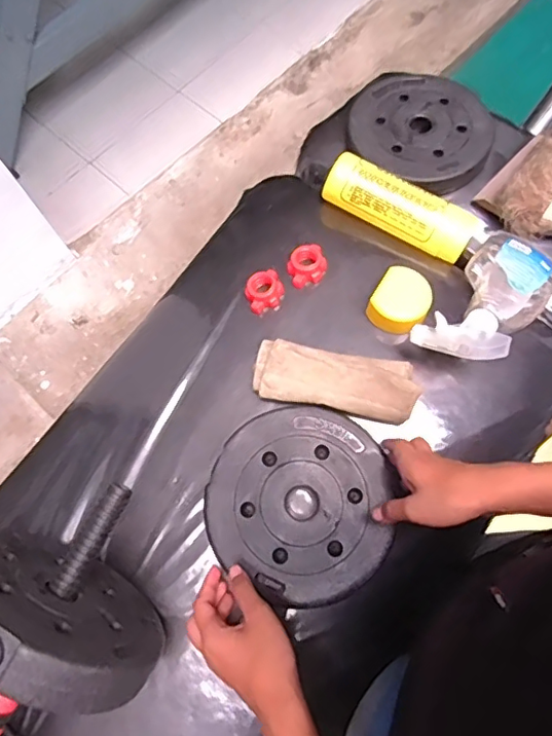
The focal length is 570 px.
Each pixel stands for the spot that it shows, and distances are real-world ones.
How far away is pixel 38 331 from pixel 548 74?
1.44 metres

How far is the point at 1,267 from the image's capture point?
1.20 meters

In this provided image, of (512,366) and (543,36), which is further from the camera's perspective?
(543,36)

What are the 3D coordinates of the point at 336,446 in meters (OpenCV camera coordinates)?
(0.059, 0.076, 0.560)

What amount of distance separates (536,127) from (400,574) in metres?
0.75

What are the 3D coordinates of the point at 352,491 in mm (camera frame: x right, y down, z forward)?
(73, 118, 552)

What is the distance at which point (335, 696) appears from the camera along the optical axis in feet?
1.85

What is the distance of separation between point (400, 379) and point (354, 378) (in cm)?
4.4

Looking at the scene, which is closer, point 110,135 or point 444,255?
point 444,255

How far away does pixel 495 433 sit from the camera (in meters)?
0.59

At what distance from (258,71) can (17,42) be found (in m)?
0.73

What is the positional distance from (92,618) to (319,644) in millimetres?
225

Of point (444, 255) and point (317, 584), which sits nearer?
point (317, 584)

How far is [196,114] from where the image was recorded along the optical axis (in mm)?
1838

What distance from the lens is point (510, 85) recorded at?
154.5 cm

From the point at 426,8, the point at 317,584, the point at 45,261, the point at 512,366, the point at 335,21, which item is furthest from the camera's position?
the point at 335,21

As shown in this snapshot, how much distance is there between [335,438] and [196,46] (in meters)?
1.84

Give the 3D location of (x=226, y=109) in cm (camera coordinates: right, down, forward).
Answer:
(-15.8, -83.4, 181.8)

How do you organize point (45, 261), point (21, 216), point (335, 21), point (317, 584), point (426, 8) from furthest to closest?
point (335, 21), point (426, 8), point (45, 261), point (21, 216), point (317, 584)

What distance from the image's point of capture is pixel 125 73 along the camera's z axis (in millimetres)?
1930

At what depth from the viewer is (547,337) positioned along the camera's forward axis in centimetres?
65.2

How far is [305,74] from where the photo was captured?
1521 millimetres

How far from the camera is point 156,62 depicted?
76.01 inches
